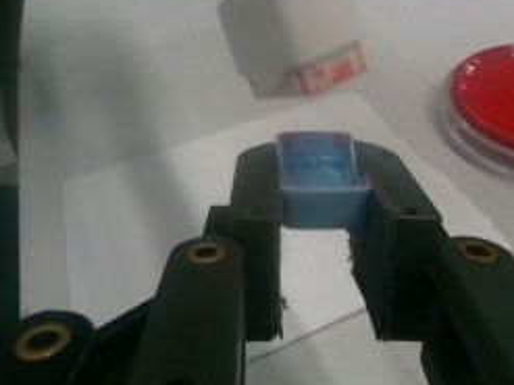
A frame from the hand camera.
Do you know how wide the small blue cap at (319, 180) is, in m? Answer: 0.017 m
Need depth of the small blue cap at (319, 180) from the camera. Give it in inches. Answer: 3.6 in
